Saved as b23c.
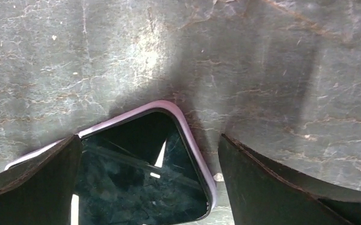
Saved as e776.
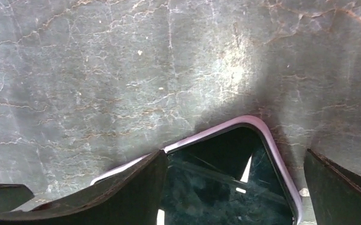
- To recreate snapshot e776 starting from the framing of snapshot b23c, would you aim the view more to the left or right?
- Left.
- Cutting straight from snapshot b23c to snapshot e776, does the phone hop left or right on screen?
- Right.
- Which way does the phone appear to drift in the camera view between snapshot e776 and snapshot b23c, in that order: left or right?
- Left.
